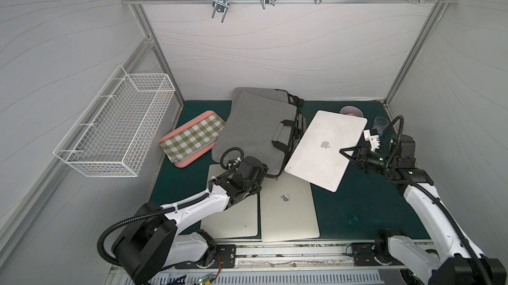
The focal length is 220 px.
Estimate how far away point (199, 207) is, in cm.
51.7
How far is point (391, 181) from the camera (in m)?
0.59
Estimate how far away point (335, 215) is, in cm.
84.5
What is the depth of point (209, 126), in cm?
111.6
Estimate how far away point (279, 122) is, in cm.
101.1
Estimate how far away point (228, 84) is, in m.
1.16
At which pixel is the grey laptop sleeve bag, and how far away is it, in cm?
(270, 130), 98.1 cm
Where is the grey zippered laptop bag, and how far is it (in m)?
(283, 95), 1.160 m
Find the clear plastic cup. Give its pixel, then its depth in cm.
(378, 123), 106.8 cm
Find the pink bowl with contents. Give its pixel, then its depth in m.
(354, 111), 1.143 m
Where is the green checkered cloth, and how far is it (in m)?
(180, 146), 1.042 m
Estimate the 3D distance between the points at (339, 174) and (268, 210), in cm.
32.0
